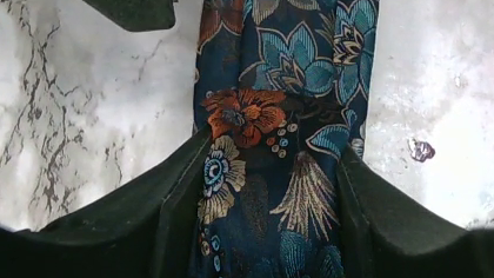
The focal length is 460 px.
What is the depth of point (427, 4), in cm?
17.2
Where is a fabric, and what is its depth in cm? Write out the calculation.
Pixel: (291, 7)
Endpoints: (197, 68), (368, 84)
Apparent size = √((368 - 197)² + (84 - 68)²) = 172 px
True size ≈ 5.8 cm
Distance = focal length · true size / apparent size = 460 · 5.8 / 172 = 15.5 cm
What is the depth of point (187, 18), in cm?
16.5
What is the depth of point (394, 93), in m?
0.162
